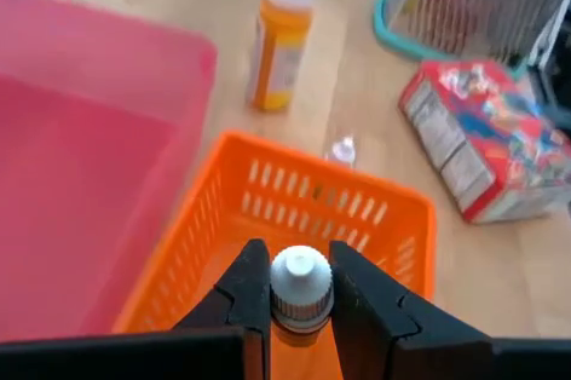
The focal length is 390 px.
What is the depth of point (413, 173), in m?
0.280
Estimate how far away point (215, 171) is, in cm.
19.1
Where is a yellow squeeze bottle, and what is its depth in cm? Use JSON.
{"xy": [288, 1], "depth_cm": 22.9}
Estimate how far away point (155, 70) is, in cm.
24.3
